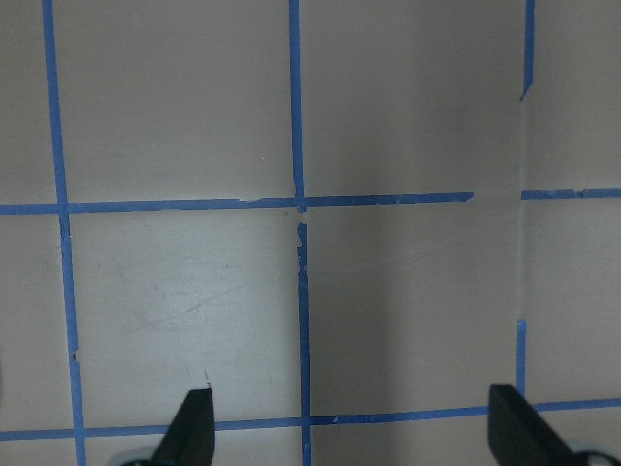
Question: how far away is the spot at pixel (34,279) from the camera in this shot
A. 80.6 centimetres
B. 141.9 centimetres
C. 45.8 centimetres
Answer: C

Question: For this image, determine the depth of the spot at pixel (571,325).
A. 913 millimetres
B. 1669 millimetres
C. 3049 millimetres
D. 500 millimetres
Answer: D

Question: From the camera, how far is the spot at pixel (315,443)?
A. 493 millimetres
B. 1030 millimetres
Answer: A

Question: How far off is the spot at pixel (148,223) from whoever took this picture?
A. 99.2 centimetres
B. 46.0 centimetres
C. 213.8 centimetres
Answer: B

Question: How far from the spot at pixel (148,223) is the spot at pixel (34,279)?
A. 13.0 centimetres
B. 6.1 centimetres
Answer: A

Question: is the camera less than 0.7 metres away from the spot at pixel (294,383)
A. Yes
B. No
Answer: A

